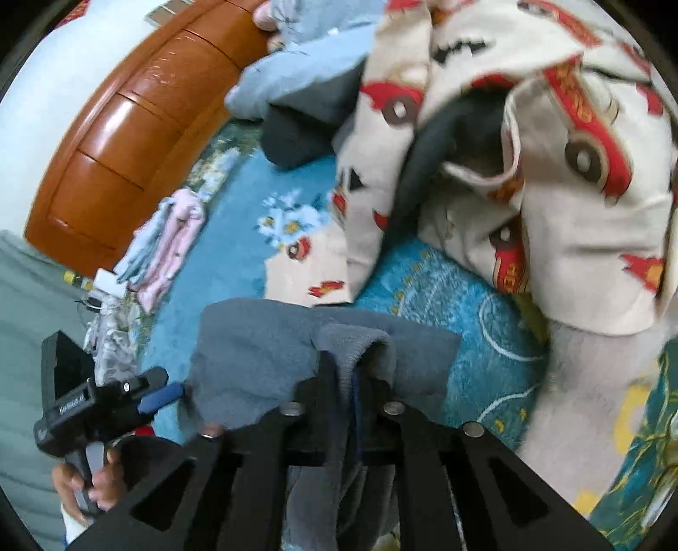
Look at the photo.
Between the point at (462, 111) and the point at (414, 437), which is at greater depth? the point at (462, 111)
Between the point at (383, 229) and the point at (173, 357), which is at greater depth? the point at (173, 357)
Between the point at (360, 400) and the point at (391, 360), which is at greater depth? the point at (391, 360)
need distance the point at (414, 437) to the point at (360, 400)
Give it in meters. 0.026 m
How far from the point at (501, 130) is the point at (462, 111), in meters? 0.025 m
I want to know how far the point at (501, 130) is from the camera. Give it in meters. 0.094 m
